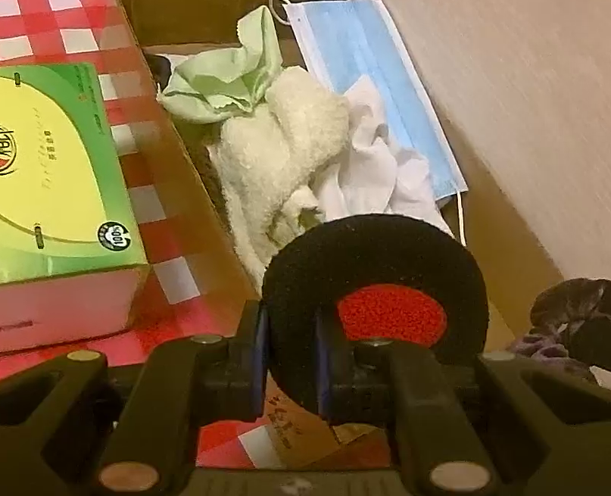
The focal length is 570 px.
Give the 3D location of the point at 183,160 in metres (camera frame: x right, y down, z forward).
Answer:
(-0.064, -0.046, 0.291)

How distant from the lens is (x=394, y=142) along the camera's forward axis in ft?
1.23

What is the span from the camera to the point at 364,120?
0.34m

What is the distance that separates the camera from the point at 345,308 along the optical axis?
0.556 feet

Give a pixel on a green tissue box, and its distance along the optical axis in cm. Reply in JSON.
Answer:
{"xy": [23, 184], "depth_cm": 22.2}

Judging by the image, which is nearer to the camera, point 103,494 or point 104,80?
point 103,494

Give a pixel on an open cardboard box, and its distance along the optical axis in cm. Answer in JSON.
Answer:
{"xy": [159, 2], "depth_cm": 38.1}

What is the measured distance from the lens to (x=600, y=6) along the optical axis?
11.30 inches

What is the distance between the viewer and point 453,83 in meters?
0.40

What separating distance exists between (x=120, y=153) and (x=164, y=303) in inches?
4.34

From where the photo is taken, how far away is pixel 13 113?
0.783 ft

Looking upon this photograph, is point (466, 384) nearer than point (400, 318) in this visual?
Yes

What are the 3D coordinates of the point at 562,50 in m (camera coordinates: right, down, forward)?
(0.165, -0.122, 0.319)

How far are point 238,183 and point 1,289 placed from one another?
155 mm

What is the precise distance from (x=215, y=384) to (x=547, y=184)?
0.32 meters

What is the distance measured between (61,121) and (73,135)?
1.0 centimetres

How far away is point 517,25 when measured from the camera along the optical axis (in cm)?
33.9

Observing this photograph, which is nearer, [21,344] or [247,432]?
[21,344]

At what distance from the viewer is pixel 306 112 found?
31.1 cm
